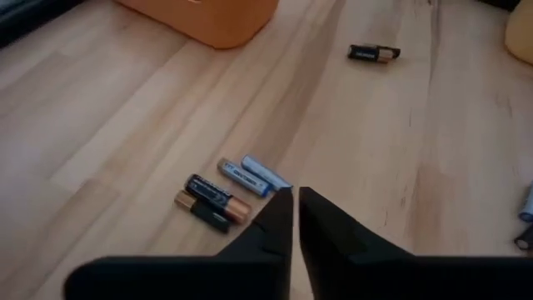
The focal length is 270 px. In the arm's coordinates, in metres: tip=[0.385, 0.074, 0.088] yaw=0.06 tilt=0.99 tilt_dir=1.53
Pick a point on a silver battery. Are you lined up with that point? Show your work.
Silver battery: at (252, 166)
Spot straight below the gripper: (263, 257)
Error right in the picture ≈ -0.011 m
Error up in the picture ≈ 0.063 m
Picture right, in the arm's axes = (cos(yaw), sin(yaw)) = (cos(0.06), sin(0.06)) = (0.998, 0.060)
Picture up, in the arm's axes = (-sin(yaw), cos(yaw)) = (-0.060, 0.998)
Move = error right × picture right + error up × picture up = -0.011 × (0.998, 0.060) + 0.063 × (-0.060, 0.998) = (-0.015, 0.062) m
Goal = tip + move = (0.385, 0.074) + (-0.015, 0.062) = (0.370, 0.136) m
Length of the move = √((-0.015)² + 0.062²) = 0.064 m
Lined up (within 0.02 m)? 0.064 ≥ 0.02, so no
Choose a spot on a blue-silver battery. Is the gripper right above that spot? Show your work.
Blue-silver battery: at (254, 183)
Spot straight below the gripper: (263, 257)
Error right in the picture ≈ -0.009 m
Error up in the picture ≈ 0.049 m
Picture right, in the arm's axes = (cos(yaw), sin(yaw)) = (cos(0.06), sin(0.06)) = (0.998, 0.060)
Picture up, in the arm's axes = (-sin(yaw), cos(yaw)) = (-0.060, 0.998)
Move = error right × picture right + error up × picture up = -0.009 × (0.998, 0.060) + 0.049 × (-0.060, 0.998) = (-0.012, 0.048) m
Goal = tip + move = (0.385, 0.074) + (-0.012, 0.048) = (0.373, 0.122) m
Length of the move = √((-0.012)² + 0.048²) = 0.049 m
Lined up (within 0.02 m)? 0.049 ≥ 0.02, so no
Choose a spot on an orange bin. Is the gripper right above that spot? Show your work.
Orange bin: at (221, 22)
Spot straight below the gripper: (263, 257)
Error right in the picture ≈ -0.050 m
Error up in the picture ≈ 0.190 m
Picture right, in the arm's axes = (cos(yaw), sin(yaw)) = (cos(0.06), sin(0.06)) = (0.998, 0.060)
Picture up, in the arm's axes = (-sin(yaw), cos(yaw)) = (-0.060, 0.998)
Move = error right × picture right + error up × picture up = -0.050 × (0.998, 0.060) + 0.190 × (-0.060, 0.998) = (-0.061, 0.187) m
Goal = tip + move = (0.385, 0.074) + (-0.061, 0.187) = (0.324, 0.261) m
Length of the move = √((-0.061)² + 0.187²) = 0.197 m
Lined up (within 0.02 m)? 0.197 ≥ 0.02, so no
